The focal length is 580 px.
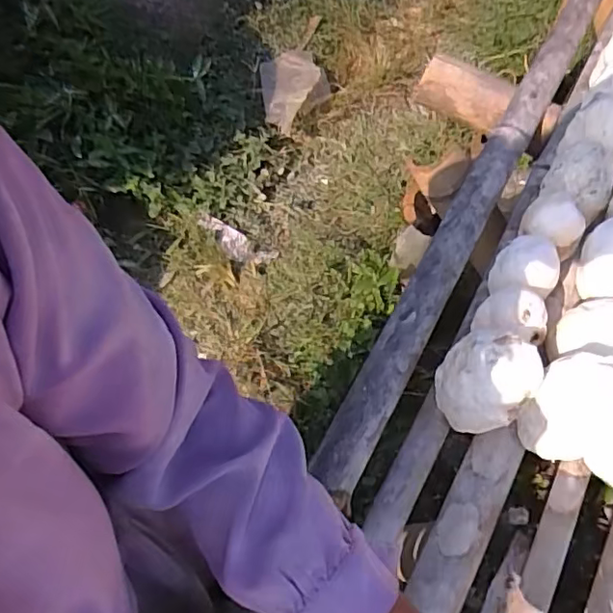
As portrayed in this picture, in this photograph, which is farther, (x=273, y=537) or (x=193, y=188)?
(x=193, y=188)

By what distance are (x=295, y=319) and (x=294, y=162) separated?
0.45 meters

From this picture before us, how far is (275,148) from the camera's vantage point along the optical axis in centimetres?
151.0

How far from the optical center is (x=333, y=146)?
1550 millimetres

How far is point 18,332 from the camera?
0.22 meters

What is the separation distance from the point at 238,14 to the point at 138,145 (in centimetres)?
53.7

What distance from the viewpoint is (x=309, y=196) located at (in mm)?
1499

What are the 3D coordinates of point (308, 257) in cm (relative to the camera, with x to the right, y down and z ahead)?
(1.0, -11.8, 140.5)

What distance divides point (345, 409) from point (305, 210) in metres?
0.99

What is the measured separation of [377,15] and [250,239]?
2.558 feet

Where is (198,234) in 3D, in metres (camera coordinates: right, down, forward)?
(-0.257, -0.173, 1.423)

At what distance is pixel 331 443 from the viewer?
52.7 centimetres

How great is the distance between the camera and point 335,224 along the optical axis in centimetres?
146.4

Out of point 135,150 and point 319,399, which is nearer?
point 319,399

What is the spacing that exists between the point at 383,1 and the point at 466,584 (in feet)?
5.21

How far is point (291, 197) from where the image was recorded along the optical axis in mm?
1481

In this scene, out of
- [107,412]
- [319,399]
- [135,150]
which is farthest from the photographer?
[135,150]

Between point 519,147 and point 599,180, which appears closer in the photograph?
point 599,180

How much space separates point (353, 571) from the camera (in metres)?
0.35

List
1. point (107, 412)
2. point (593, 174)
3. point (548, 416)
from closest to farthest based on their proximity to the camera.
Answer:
point (107, 412) < point (548, 416) < point (593, 174)

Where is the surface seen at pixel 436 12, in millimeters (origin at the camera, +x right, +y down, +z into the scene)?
(376, -844, 1648)

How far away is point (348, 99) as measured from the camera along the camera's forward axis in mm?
1578

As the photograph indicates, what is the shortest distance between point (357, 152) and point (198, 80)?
432mm
